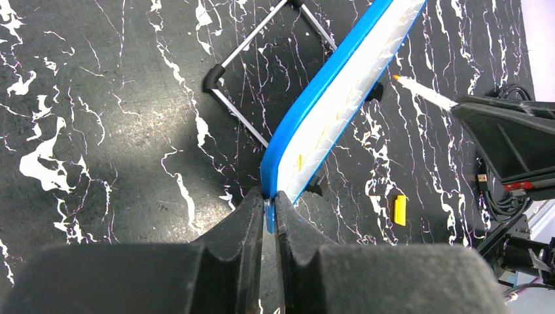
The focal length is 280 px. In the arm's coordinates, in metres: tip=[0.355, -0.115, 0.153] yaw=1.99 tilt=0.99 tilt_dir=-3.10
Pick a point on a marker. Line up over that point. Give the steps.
Marker: pixel (430, 95)
Where the gripper would land: (200, 180)
Offset right in the picture ≈ 0.195 m
Offset up in the picture ≈ 0.082 m
Picture right, in the arm's axes = (cos(yaw), sin(yaw)) = (cos(1.99), sin(1.99)) = (-0.407, 0.913)
Picture up, in the arm's axes = (-sin(yaw), cos(yaw)) = (-0.913, -0.407)
Move = offset right × picture right + offset up × picture up = 0.195 × (-0.407, 0.913) + 0.082 × (-0.913, -0.407) = (-0.154, 0.145) m
Goal = tip + move = (0.355, -0.115) + (-0.154, 0.145) = (0.201, 0.030) m
Distance to move = √((-0.154)² + 0.145²) = 0.212 m
Lined up before the move (within 0.02 m)? 0.212 ≥ 0.02, so no
